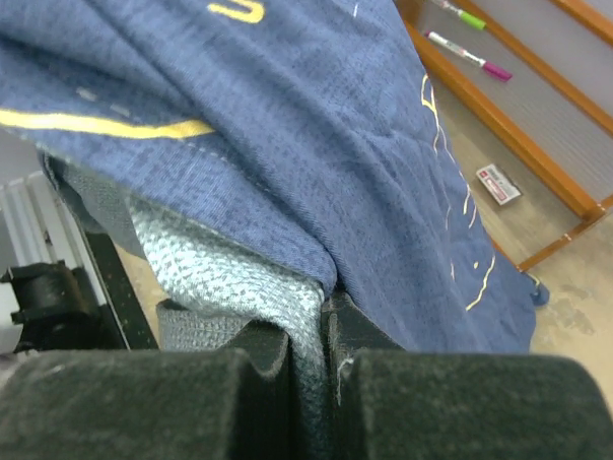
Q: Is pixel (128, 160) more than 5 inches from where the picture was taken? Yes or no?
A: No.
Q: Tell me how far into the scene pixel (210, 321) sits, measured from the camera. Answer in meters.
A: 0.099 meters.
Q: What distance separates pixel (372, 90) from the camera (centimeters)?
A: 16.8 centimeters.
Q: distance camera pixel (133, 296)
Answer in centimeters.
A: 56.0 centimeters.
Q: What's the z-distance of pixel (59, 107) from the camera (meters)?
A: 0.091 meters.
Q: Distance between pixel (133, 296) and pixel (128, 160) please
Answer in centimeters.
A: 52.2 centimeters.
